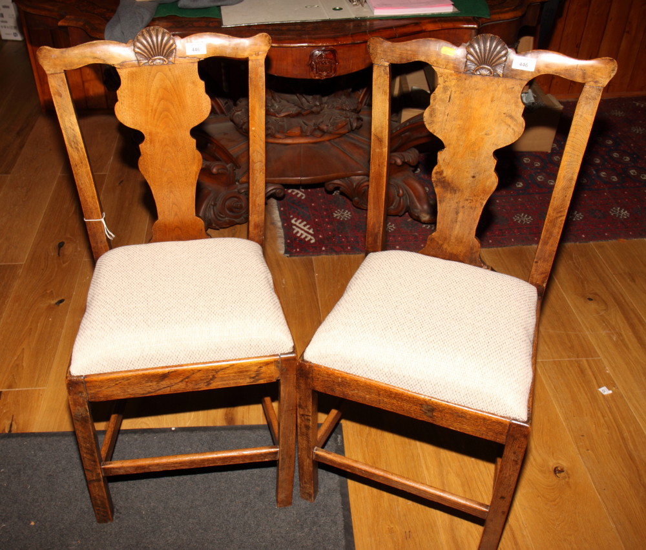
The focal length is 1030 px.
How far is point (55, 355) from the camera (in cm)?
287.4
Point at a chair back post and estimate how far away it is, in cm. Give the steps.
Position in the image: (565, 187)
Edge pixels: (540, 293), (592, 86)
Apparent size = sqrt((592 - 540)**2 + (293 - 86)**2) = 213 px
Physical size ~ 47.2 cm
Depth = focal length * physical size / apparent size = 1030 * 47.2 / 213 = 228.2 cm
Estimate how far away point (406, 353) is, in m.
2.17
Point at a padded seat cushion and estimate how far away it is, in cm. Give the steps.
Position in the image: (435, 332)
Edge pixels: (333, 311), (532, 351)
Apparent size = sqrt((532 - 333)**2 + (351 - 311)**2) = 203 px
Physical size ~ 43.7 cm
Depth = focal length * physical size / apparent size = 1030 * 43.7 / 203 = 221.7 cm
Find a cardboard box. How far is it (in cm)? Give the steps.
Position in the image: (539, 122)
Edge pixels: (531, 150), (546, 94)
Apparent size = sqrt((546 - 531)**2 + (150 - 94)**2) = 58 px
Physical size ~ 21.8 cm
Depth = focal length * physical size / apparent size = 1030 * 21.8 / 58 = 387.1 cm
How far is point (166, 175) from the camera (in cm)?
241.2
